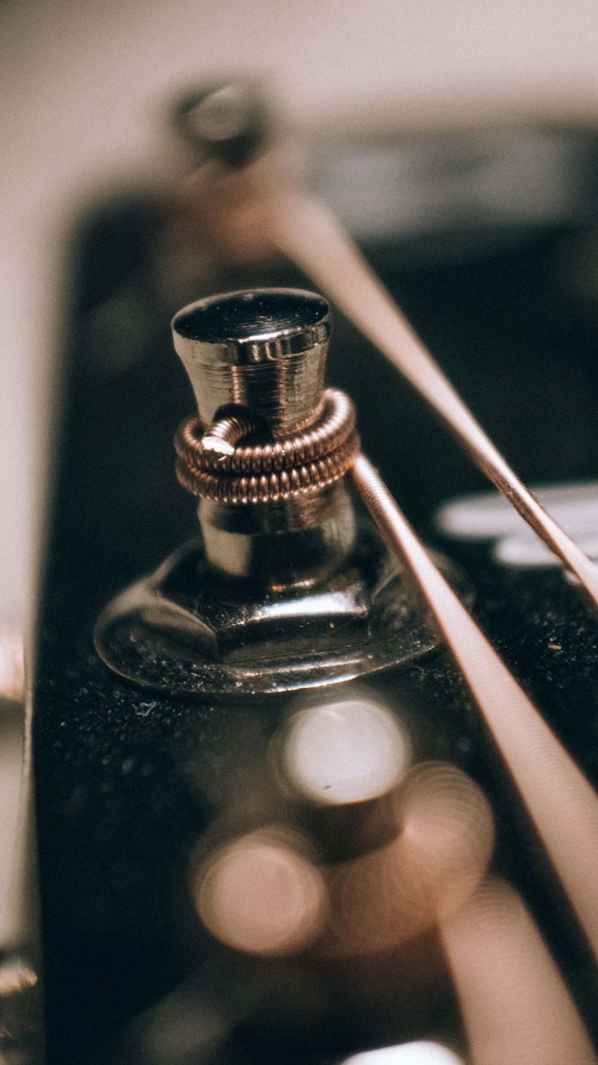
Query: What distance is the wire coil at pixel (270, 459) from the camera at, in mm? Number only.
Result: 53
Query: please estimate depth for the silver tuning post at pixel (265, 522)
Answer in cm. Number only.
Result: 5.5
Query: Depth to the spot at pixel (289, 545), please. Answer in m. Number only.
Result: 0.056
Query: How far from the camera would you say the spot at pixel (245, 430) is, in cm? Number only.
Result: 5.3
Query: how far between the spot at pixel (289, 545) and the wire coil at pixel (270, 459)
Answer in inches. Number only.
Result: 0.2
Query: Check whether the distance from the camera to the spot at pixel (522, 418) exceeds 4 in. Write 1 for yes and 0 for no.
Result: 0
